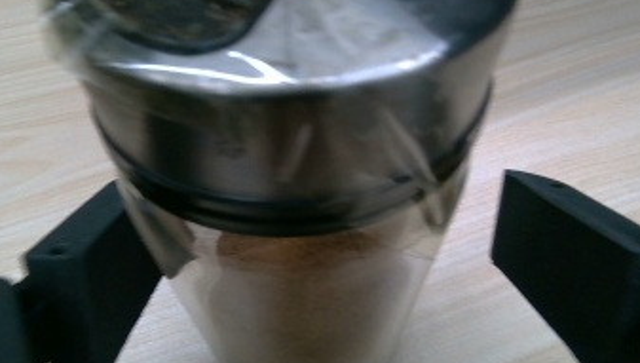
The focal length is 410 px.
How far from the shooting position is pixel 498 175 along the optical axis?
19.3 centimetres

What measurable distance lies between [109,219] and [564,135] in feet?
0.704

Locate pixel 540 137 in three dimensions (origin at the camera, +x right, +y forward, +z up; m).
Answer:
(0.109, 0.211, 0.022)

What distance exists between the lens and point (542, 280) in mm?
85

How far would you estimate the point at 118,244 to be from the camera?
0.239 feet

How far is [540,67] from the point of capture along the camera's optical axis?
0.256 meters

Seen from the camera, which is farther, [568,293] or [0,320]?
[568,293]

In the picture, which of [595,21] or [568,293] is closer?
[568,293]

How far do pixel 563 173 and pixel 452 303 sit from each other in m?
0.089

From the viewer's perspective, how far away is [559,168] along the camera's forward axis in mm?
196

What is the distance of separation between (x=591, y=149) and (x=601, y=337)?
0.163 metres

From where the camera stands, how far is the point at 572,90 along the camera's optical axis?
239mm

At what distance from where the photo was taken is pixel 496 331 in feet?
0.479

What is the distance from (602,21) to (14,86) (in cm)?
39.0

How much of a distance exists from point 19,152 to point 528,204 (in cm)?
22.7

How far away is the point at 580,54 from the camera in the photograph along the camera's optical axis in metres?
0.266

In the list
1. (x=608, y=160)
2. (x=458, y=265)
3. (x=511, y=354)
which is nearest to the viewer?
(x=511, y=354)

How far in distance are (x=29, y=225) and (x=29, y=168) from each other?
38mm

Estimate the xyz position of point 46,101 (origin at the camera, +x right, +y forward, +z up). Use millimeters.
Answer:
(-159, 228, 46)

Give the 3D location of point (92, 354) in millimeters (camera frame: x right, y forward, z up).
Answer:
(-37, 66, -28)

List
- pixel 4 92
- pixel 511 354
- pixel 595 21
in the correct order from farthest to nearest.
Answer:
pixel 595 21 → pixel 4 92 → pixel 511 354

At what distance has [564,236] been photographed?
7.9cm

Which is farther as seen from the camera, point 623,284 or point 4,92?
point 4,92
